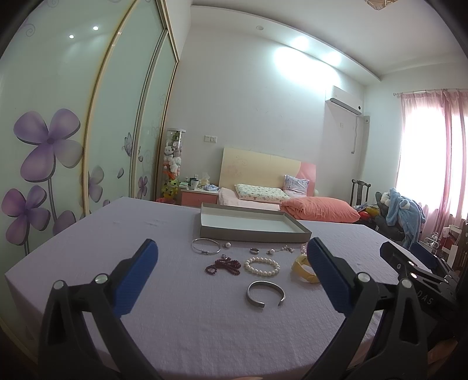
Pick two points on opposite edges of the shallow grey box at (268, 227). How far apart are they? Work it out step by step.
True size ≈ 35.8 cm
Edge pixels: (198, 220), (311, 232)
Size in the image = √((311 − 198)² + (232 − 220)²) = 114 px
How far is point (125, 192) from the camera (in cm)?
142.1
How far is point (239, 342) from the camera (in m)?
0.167
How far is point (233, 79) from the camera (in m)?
2.278
